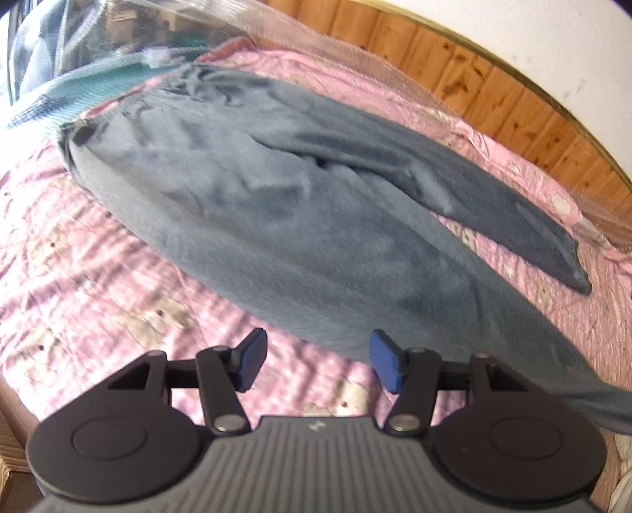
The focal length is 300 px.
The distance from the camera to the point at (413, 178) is 0.40 m.
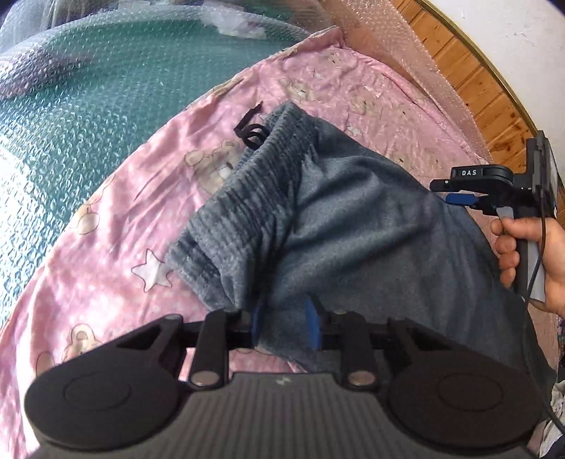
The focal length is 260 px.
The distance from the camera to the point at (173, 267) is 0.15 m.
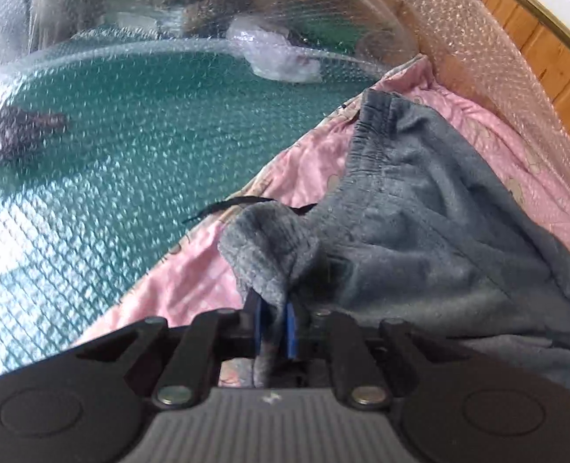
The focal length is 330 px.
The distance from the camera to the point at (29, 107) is 0.22 m.
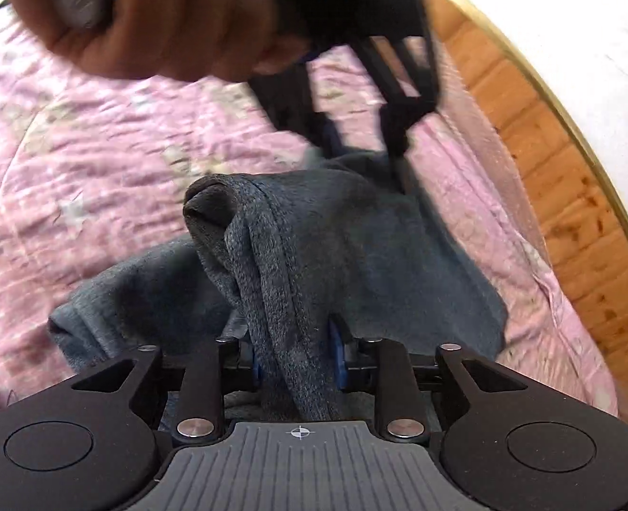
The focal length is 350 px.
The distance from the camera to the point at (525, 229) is 0.53 m.
